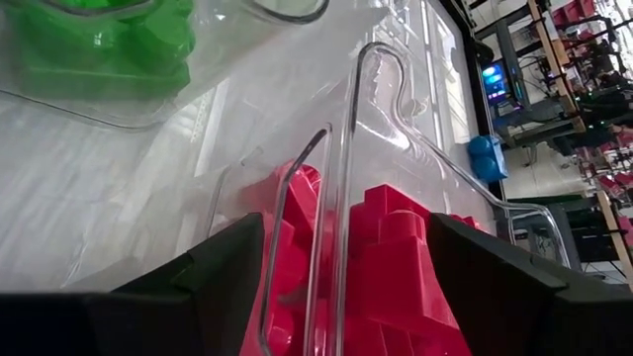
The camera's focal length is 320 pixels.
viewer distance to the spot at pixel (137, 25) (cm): 12.6
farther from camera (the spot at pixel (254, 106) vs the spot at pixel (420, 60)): spot at pixel (420, 60)
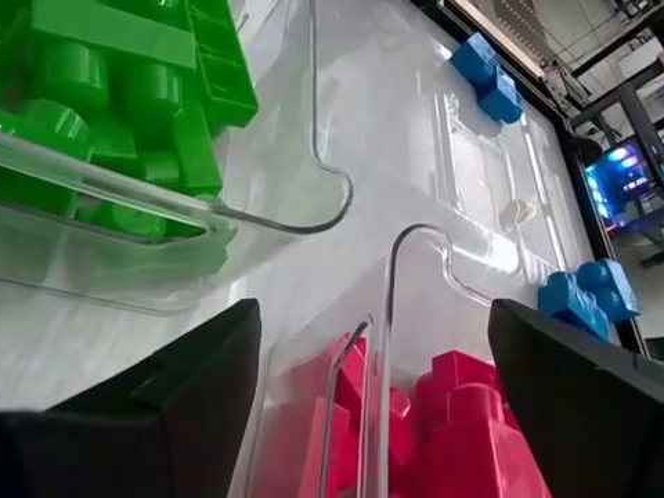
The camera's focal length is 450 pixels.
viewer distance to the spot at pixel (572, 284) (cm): 42.1
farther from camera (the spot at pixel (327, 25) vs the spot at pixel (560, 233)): spot at pixel (560, 233)
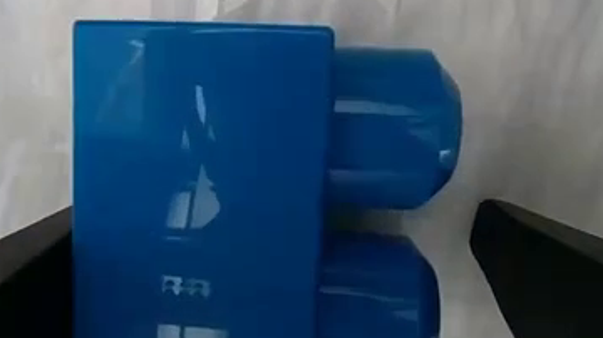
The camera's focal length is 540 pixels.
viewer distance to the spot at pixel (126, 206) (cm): 7.7
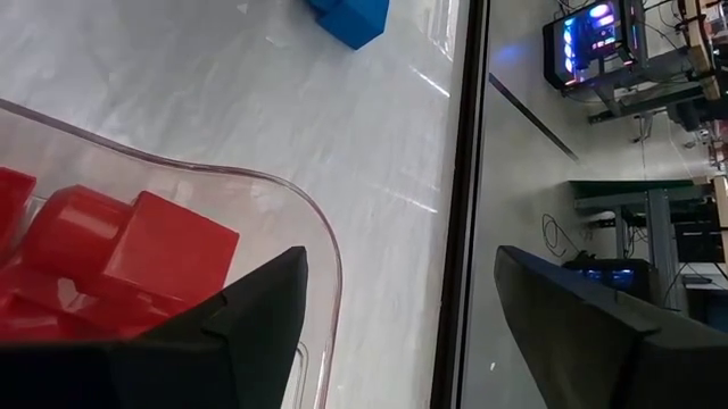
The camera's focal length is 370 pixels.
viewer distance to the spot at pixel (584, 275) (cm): 249.1
